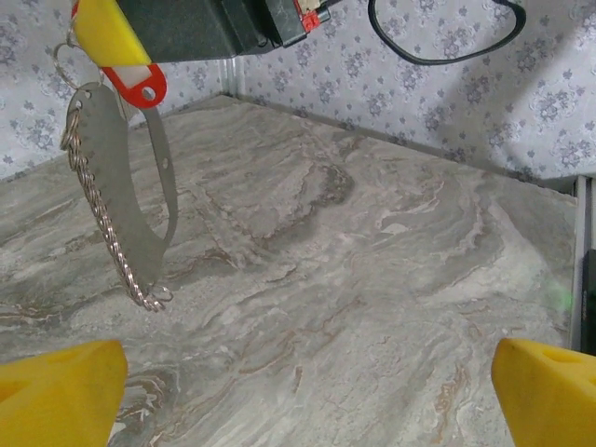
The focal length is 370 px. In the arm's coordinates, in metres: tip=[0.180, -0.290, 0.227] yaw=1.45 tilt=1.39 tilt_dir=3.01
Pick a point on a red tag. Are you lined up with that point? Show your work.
Red tag: pixel (137, 84)
Going straight down, the gripper lands: below the image
Error right in the image ~ -0.077 m
Error up in the image ~ 0.113 m
Image right, in the arm's axes = (cos(yaw), sin(yaw)) = (cos(1.45), sin(1.45)) = (0.121, 0.993)
Image up, in the arm's axes = (-sin(yaw), cos(yaw)) = (-0.993, 0.121)
Move = error right * image right + error up * image up = -0.077 * (0.121, 0.993) + 0.113 * (-0.993, 0.121) = (-0.122, -0.063) m
Target = tip + move = (0.180, -0.290) + (-0.122, -0.063) = (0.058, -0.353) m
Distance to move = sqrt((-0.122)**2 + (-0.063)**2) = 0.137 m
Lined up (within 0.02 m)? 0.137 >= 0.02, so no
